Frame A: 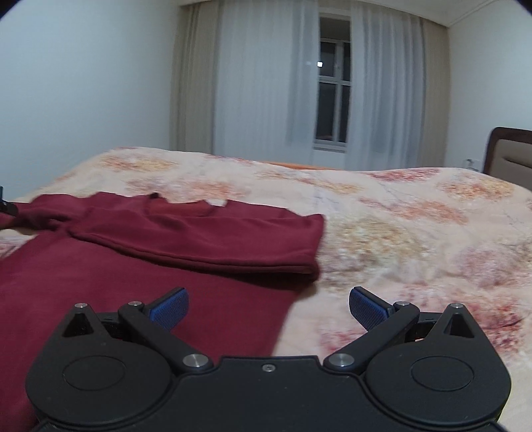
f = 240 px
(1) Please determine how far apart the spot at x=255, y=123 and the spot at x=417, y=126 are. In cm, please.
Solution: about 183 centimeters
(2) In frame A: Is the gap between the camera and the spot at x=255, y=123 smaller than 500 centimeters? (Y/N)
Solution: Y
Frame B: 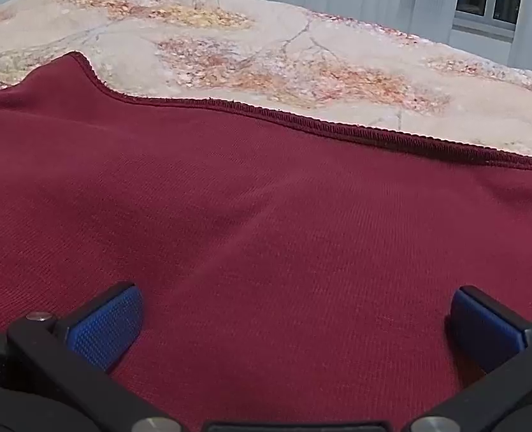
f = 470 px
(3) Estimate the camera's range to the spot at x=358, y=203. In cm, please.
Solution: about 21 centimeters
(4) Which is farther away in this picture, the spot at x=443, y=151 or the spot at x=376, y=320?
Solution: the spot at x=443, y=151
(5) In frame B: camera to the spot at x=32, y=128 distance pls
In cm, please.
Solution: about 23 centimeters
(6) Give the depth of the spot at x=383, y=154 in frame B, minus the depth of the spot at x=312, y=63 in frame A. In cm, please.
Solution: -197 centimeters
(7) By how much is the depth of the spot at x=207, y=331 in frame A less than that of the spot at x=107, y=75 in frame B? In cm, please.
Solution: 23 centimeters
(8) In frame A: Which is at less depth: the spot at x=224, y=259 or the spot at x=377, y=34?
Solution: the spot at x=224, y=259
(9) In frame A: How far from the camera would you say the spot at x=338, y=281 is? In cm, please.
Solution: about 27 centimeters
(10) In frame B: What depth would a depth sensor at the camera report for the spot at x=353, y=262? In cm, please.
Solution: about 18 centimeters
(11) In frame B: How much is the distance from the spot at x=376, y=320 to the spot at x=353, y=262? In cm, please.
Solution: about 3 centimeters
